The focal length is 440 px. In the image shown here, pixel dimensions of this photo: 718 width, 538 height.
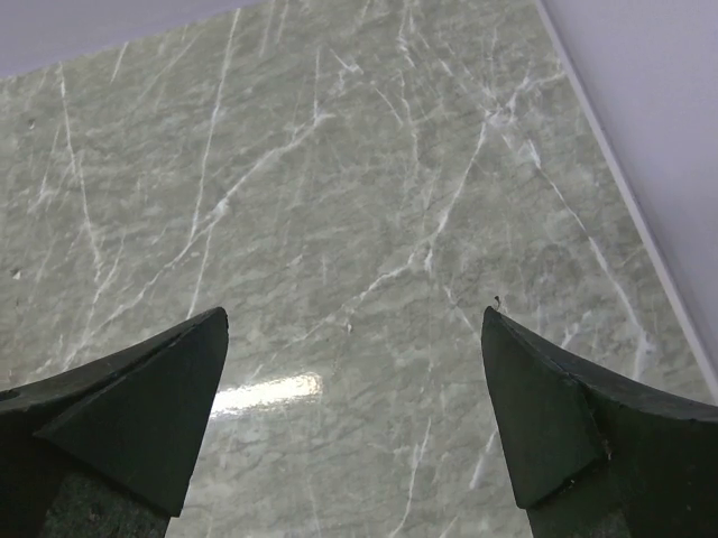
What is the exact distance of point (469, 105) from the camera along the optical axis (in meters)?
0.441

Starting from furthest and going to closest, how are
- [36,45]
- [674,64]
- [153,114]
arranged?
[36,45]
[153,114]
[674,64]

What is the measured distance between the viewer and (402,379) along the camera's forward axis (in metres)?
0.364

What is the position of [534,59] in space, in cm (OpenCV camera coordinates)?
(17.1, -21.2, 44.7)

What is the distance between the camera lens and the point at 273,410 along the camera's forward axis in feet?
1.222

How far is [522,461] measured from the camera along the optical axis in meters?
0.109

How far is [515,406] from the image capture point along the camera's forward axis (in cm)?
11.5

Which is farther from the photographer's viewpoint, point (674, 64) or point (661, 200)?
point (661, 200)

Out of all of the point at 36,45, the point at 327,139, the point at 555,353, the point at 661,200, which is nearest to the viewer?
the point at 555,353

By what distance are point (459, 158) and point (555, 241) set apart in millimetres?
119

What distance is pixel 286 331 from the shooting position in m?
0.393

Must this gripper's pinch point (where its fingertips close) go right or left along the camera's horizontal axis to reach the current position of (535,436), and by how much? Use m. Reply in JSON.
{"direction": "right", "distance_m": 0.044}

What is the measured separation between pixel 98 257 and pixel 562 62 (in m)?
0.514

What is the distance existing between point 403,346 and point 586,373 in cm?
28.6

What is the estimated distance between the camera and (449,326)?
372 mm

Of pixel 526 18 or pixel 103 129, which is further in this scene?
pixel 103 129

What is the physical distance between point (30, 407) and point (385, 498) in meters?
0.319

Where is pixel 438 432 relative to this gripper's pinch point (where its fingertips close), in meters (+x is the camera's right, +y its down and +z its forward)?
(0.061, 0.112, 0.198)

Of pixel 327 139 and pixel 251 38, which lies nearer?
pixel 327 139

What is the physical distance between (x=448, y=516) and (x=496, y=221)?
24.4 cm

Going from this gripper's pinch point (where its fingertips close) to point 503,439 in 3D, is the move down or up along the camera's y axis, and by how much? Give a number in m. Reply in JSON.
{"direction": "down", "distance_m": 0.031}

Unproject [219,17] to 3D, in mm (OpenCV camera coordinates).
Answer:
(-183, -308, 538)

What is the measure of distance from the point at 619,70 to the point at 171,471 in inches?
18.00

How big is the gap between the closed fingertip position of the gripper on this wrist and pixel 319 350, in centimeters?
24.3

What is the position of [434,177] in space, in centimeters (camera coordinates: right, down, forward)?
(6.4, -8.5, 42.1)

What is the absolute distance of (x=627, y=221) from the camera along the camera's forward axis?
37.8cm

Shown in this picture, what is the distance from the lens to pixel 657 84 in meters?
0.348
